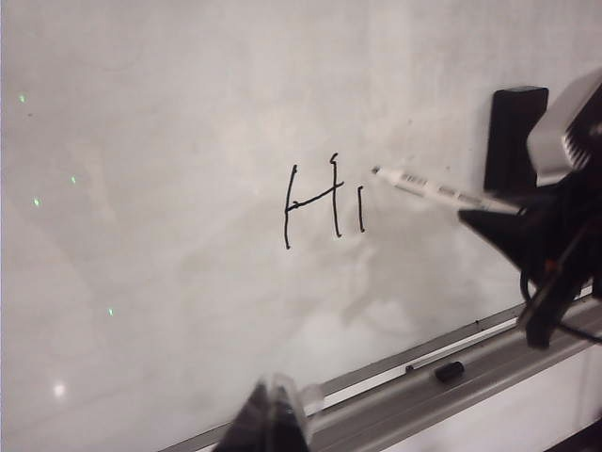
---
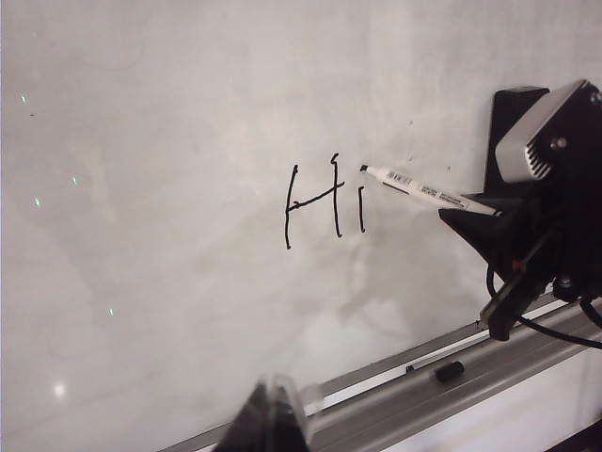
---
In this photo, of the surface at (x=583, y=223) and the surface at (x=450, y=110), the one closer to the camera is the surface at (x=583, y=223).
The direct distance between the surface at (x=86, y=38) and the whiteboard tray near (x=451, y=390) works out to forty-nine centimetres.
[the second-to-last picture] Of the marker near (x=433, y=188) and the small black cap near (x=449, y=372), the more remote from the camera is the small black cap.
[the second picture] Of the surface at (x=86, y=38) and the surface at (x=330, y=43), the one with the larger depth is the surface at (x=330, y=43).
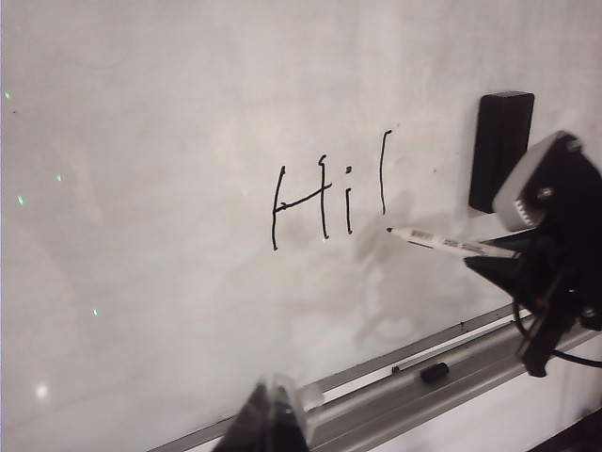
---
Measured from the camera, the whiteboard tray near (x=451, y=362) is fifty-four centimetres away.
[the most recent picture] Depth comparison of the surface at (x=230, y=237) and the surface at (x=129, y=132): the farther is the surface at (x=230, y=237).
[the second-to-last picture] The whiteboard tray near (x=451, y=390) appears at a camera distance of fifty centimetres.
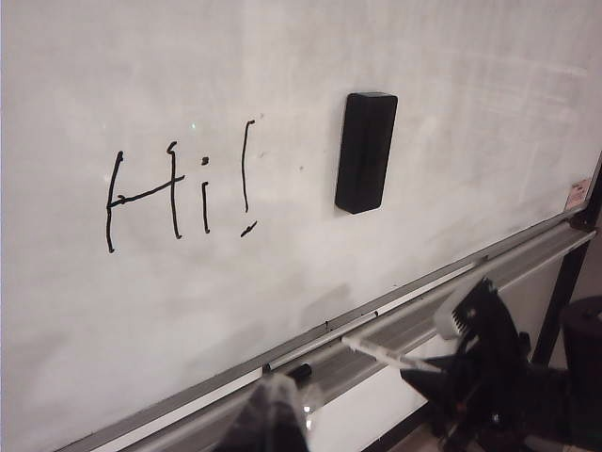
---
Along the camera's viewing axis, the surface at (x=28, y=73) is twenty-five centimetres out.
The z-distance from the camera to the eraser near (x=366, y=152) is forty-three centimetres.
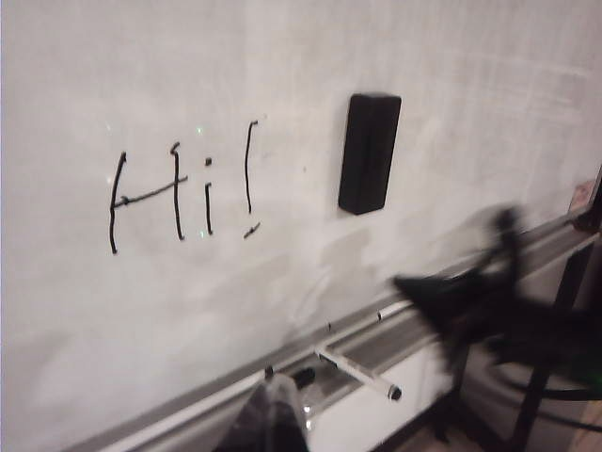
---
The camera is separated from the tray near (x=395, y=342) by fifty-eight centimetres.
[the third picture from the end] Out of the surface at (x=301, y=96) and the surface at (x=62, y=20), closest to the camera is the surface at (x=62, y=20).
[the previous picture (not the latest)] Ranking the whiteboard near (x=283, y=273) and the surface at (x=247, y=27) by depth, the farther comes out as the whiteboard near (x=283, y=273).
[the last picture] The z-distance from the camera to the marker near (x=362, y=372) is fifty centimetres.
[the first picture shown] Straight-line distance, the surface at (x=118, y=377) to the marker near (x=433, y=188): thirty centimetres.
